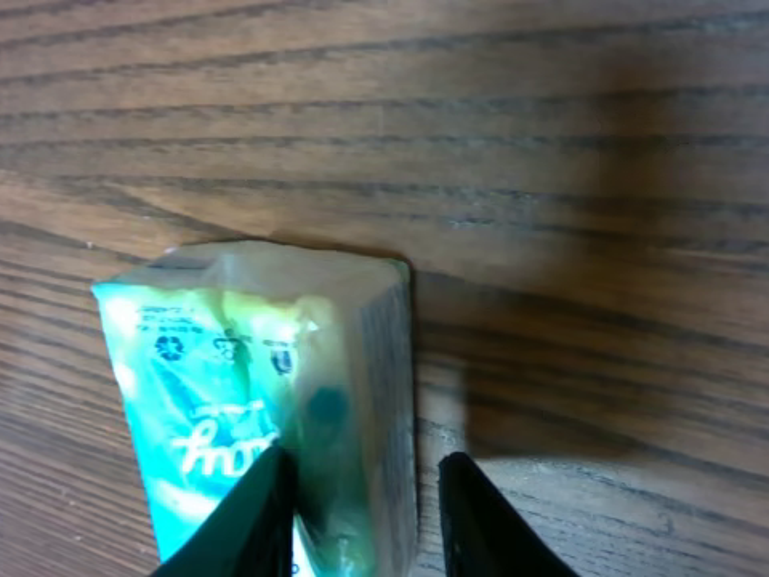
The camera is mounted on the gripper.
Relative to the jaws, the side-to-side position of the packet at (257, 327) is 1.9 centimeters to the left.
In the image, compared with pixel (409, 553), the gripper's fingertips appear higher.
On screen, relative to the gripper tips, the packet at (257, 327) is higher.
